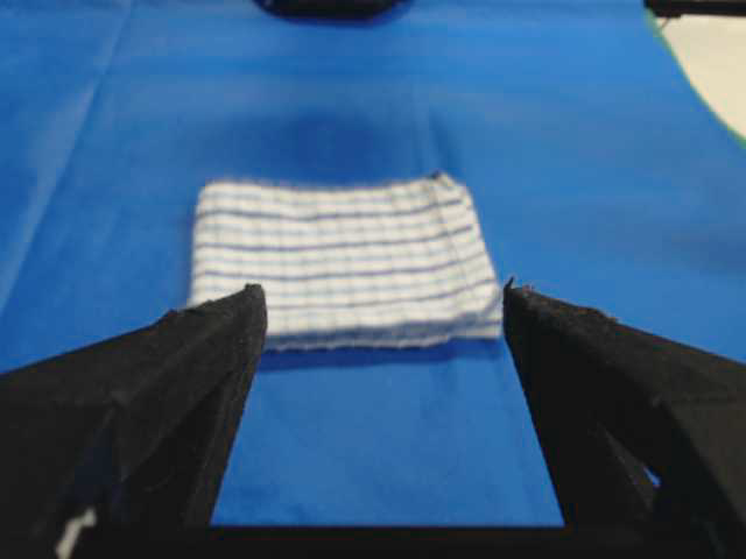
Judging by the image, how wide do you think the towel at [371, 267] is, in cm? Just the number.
18.1
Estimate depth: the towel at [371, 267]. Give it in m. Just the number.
0.461
